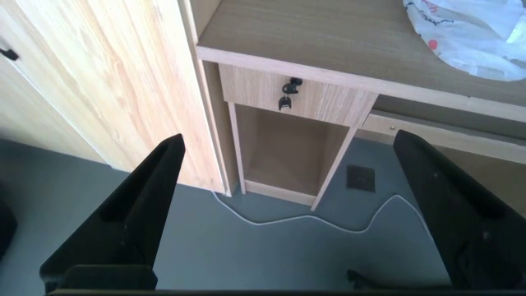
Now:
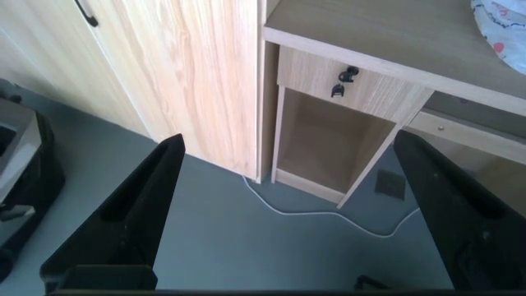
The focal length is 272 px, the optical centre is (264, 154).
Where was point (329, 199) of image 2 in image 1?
[302, 202]
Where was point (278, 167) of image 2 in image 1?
[245, 178]
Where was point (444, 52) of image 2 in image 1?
[383, 53]
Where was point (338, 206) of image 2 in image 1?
[311, 209]
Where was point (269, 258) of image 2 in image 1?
[249, 272]
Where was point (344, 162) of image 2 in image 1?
[311, 164]
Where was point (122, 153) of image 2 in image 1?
[80, 184]
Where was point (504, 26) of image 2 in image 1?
[435, 23]
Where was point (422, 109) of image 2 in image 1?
[371, 112]
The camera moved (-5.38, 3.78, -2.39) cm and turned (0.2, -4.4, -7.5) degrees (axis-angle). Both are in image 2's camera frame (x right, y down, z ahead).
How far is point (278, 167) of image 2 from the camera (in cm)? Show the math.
Same point in image 1: (245, 178)
Lens distortion: small
Corrected for the turn = (245, 178) rotated by (-0.2, 4.4, 7.5) degrees = (263, 178)
Shift in x = 263 - 278 = -15 px
Pixels from centre = 263 - 264 = -1 px
Depth = (focal length * move right - pixels from centre * move ahead) / shift = (272 * (-5.38) - (-1) * (-2.39)) / (-15) = (-1463.36 - 2.39) / (-15) = -1465.75 / (-15) = 97.7 cm
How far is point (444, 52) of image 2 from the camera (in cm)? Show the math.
Same point in image 1: (383, 53)
Lens distortion: small
Corrected for the turn = (383, 53) rotated by (-0.2, 4.4, 7.5) degrees = (421, 69)
Shift in x = 421 - 444 = -23 px
Pixels from centre = 421 - 264 = 157 px
Depth = (focal length * move right - pixels from centre * move ahead) / shift = (272 * (-5.38) - 157 * (-2.39)) / (-23) = (-1463.36 - (-375.23)) / (-23) = -1088.13 / (-23) = 47.3 cm
